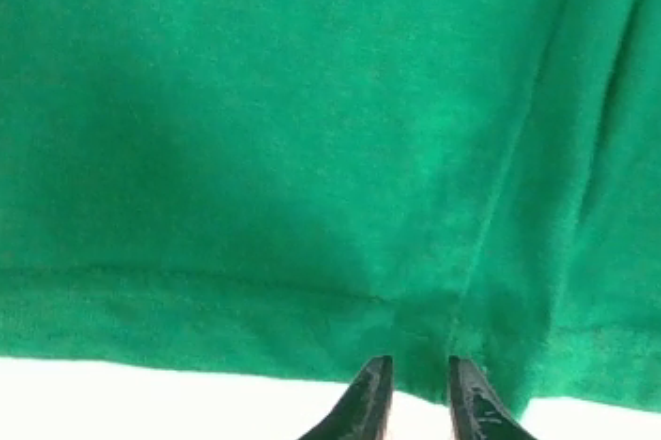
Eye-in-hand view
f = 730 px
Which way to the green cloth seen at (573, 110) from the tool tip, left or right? right
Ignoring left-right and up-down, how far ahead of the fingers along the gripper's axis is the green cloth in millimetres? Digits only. 34
